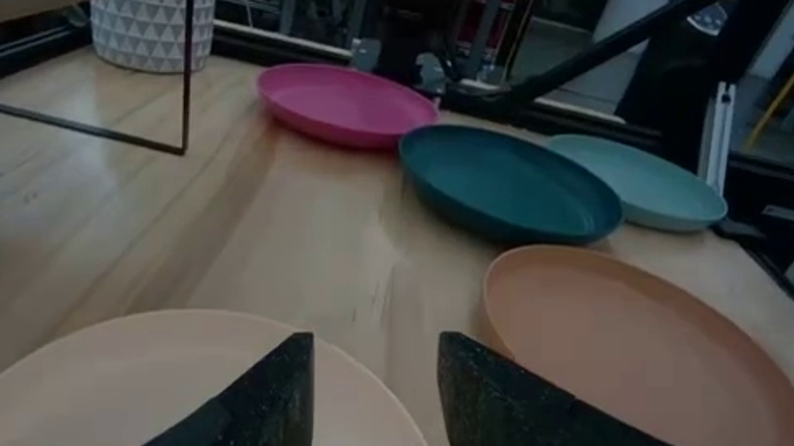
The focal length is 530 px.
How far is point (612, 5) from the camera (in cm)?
403.7
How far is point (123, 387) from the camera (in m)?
0.232
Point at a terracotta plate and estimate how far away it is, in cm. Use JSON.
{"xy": [599, 327], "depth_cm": 34.3}
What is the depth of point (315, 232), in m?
0.370
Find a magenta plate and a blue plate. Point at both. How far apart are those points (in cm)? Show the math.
Magenta plate: at (343, 105), depth: about 57.9 cm
Blue plate: at (507, 189), depth: about 47.7 cm
Offset in the image plane: about 18.0 cm
Depth offset = 57.9 - 47.7 = 10.2 cm
Straight-line distance = sqrt(offset in the image plane^2 + depth offset^2) = sqrt(18.0^2 + 10.2^2) = 20.7 cm
